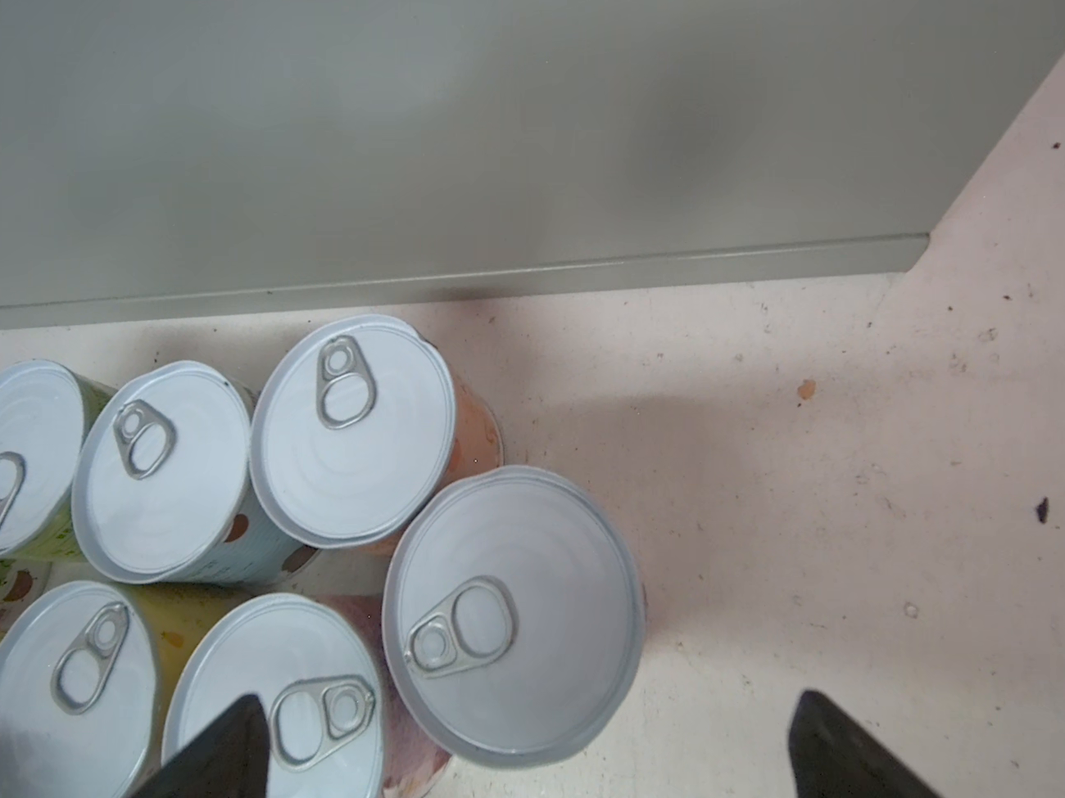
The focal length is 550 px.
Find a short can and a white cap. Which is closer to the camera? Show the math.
Short can: pixel (8, 457), depth ≈ 21.7 cm
White cap: pixel (352, 423), depth ≈ 18.2 cm
Compare the depths: 18.2 < 21.7
Closer: white cap
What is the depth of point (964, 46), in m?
0.127
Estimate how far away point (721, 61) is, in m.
0.135
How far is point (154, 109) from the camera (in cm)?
16.1
